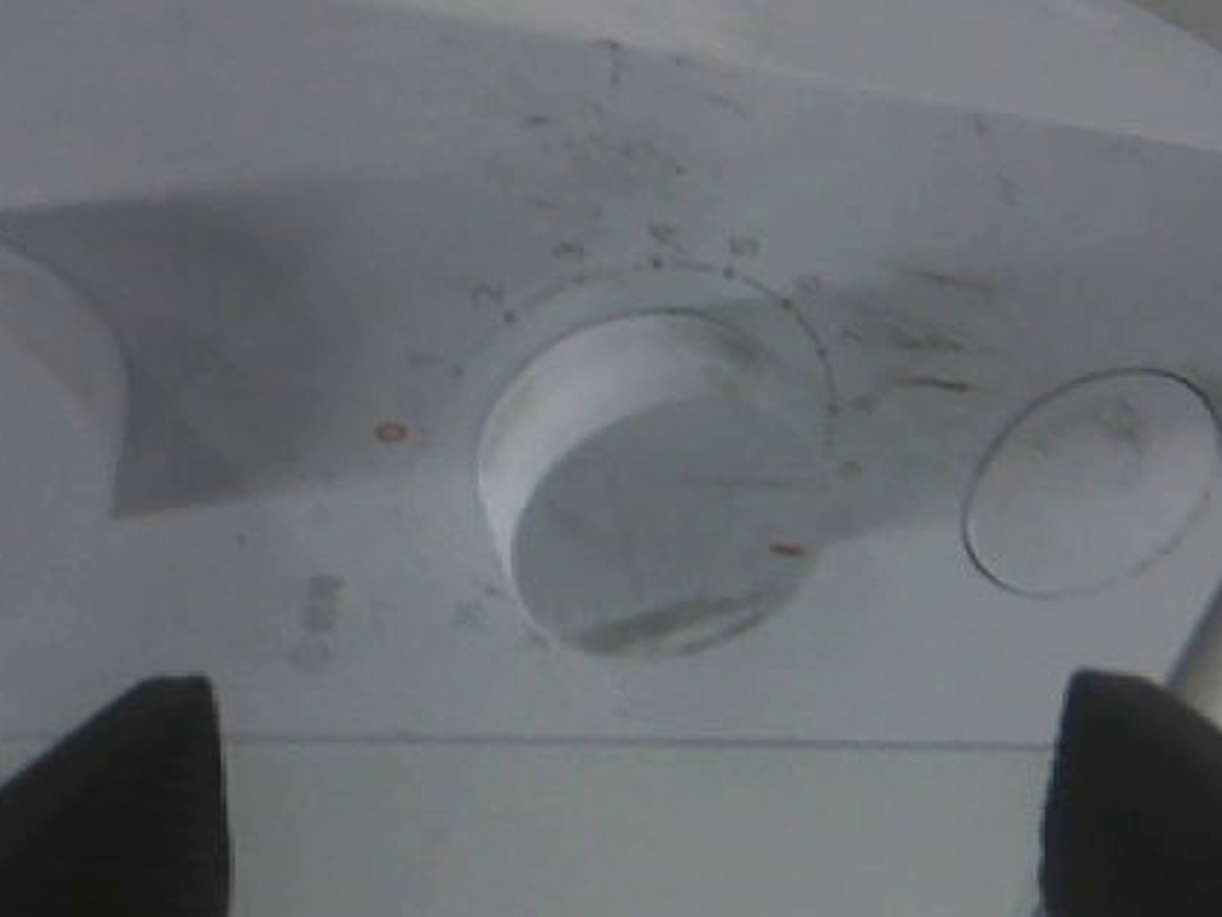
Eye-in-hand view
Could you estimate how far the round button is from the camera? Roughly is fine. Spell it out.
nineteen centimetres
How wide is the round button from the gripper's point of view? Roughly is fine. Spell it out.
four centimetres
